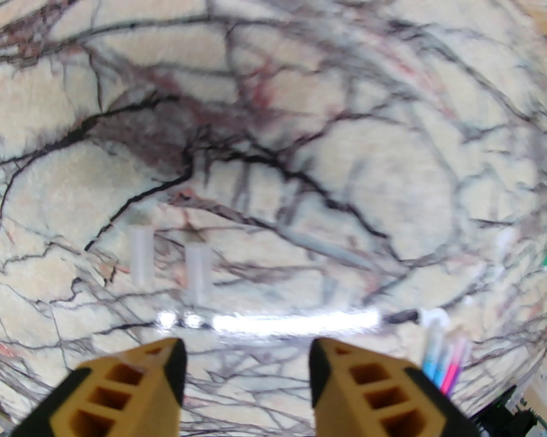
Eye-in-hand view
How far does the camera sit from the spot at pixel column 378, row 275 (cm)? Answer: roughly 18.0 centimeters
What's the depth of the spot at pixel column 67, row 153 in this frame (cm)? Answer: roughly 15.2 centimeters
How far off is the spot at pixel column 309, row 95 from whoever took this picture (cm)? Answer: roughly 15.8 centimeters
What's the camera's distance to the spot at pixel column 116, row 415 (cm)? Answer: roughly 4.4 centimeters
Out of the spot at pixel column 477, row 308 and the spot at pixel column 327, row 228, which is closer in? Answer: the spot at pixel column 327, row 228
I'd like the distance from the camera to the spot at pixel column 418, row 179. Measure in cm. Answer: roughly 17.2 centimeters
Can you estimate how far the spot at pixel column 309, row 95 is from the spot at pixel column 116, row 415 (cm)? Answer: roughly 17.4 centimeters
